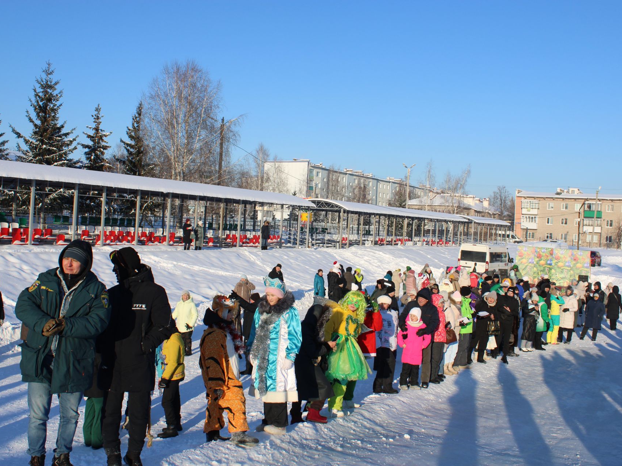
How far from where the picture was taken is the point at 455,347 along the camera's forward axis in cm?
999

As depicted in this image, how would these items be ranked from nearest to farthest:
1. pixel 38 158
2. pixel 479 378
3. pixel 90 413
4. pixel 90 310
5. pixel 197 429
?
1. pixel 90 310
2. pixel 90 413
3. pixel 197 429
4. pixel 479 378
5. pixel 38 158

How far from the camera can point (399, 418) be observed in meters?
6.88

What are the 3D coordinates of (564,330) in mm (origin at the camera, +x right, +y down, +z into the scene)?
(7343, 2831, 15610)

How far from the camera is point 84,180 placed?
18542mm

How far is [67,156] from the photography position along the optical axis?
33.2m

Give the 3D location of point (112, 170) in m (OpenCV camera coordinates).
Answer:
(-18.00, -5.66, 48.14)

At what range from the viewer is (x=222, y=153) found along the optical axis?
34024mm

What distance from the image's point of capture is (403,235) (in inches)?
1567

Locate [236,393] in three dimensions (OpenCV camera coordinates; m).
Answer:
(-0.71, 1.54, 5.10)

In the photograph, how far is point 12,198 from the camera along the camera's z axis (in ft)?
104

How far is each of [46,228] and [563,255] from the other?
22.0 m

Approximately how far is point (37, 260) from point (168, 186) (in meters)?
7.38

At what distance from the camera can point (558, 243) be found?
5202 cm

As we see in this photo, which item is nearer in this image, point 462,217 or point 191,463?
point 191,463

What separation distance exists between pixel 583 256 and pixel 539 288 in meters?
6.94

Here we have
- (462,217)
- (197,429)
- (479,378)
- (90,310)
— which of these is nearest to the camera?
(90,310)

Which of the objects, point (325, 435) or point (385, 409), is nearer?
point (325, 435)

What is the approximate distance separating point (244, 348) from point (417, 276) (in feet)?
50.4

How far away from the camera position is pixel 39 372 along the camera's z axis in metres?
3.76

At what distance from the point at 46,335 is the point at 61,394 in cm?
61

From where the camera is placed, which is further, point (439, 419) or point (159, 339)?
point (439, 419)

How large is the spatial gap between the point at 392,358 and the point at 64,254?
17.7 feet
